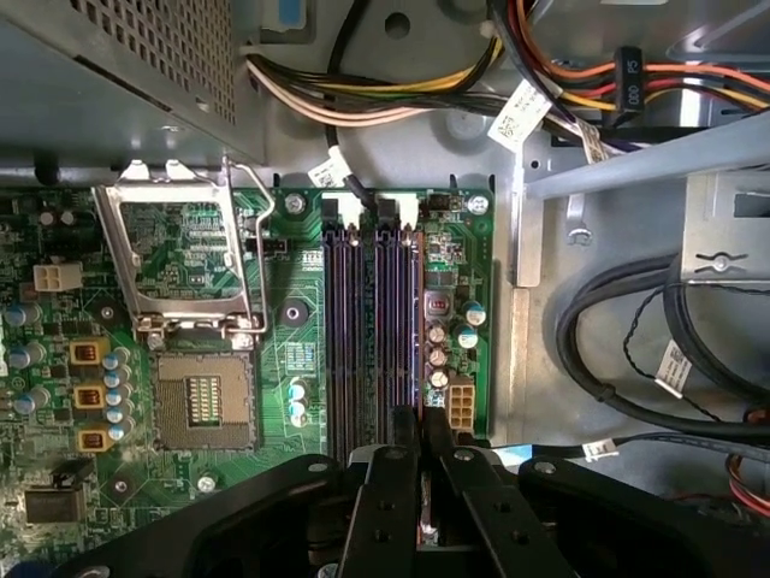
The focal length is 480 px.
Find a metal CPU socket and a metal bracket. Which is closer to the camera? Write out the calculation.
Metal CPU socket: at (197, 399), depth ≈ 19.6 cm
Metal bracket: at (626, 169), depth ≈ 11.5 cm
Depths: 11.5 < 19.6
Closer to the camera: metal bracket
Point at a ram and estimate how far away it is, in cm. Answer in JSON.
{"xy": [418, 325], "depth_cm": 18.6}
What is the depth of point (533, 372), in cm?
21.3
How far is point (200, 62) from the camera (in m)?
0.122
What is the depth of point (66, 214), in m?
0.172
